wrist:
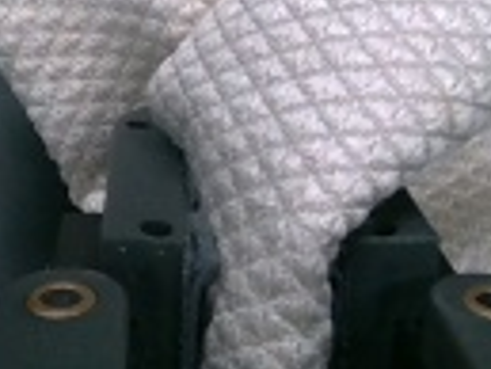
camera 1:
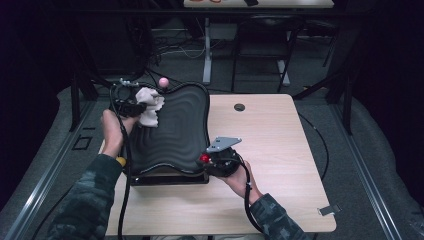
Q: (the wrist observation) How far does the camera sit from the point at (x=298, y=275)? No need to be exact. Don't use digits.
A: nine centimetres
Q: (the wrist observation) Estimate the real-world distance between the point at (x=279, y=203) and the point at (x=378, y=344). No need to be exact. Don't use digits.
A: two centimetres
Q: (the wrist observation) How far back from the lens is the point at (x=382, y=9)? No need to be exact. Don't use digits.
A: nine centimetres
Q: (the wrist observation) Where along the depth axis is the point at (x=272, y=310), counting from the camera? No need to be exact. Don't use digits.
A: nine centimetres
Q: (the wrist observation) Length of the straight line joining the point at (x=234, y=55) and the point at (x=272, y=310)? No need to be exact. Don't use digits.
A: three centimetres
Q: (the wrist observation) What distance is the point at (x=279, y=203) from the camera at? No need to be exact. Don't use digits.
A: nine centimetres
